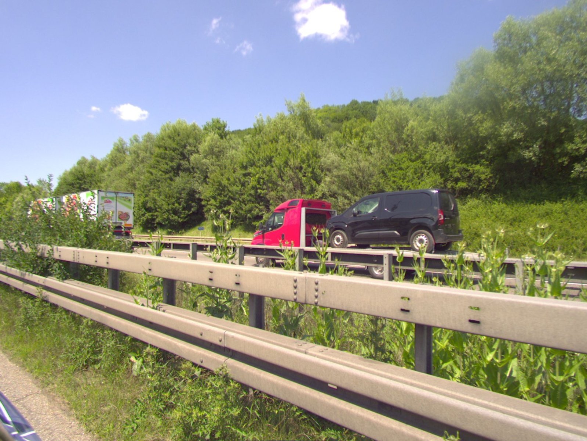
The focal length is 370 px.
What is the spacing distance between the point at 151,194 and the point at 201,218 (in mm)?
6681

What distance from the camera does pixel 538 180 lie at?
2331cm

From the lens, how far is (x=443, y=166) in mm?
24800

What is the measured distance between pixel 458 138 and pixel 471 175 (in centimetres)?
419

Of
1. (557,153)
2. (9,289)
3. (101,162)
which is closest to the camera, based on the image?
(9,289)

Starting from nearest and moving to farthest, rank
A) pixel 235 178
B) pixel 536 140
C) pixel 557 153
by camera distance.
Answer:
pixel 557 153 < pixel 536 140 < pixel 235 178

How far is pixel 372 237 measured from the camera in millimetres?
11083

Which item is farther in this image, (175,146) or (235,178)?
(175,146)

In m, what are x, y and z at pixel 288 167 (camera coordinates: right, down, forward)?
(-0.46, -4.47, 32.00)

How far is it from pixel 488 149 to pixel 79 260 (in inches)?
907

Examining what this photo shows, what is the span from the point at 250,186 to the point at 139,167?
27809 millimetres

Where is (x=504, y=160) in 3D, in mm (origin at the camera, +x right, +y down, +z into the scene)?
(12834, -3528, 22461)

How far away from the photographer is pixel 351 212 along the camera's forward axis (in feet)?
41.9

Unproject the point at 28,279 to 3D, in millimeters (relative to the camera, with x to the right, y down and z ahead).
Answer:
(-4082, 886, 5584)

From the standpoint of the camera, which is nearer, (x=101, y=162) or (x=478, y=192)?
(x=478, y=192)

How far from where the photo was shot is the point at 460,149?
26817 millimetres

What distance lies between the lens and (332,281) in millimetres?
10790

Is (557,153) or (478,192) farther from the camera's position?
(478,192)

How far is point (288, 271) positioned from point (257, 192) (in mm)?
20221

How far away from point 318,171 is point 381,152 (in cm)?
509

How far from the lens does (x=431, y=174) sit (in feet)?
80.5

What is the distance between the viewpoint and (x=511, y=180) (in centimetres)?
2369

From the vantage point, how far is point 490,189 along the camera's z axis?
23.9 metres
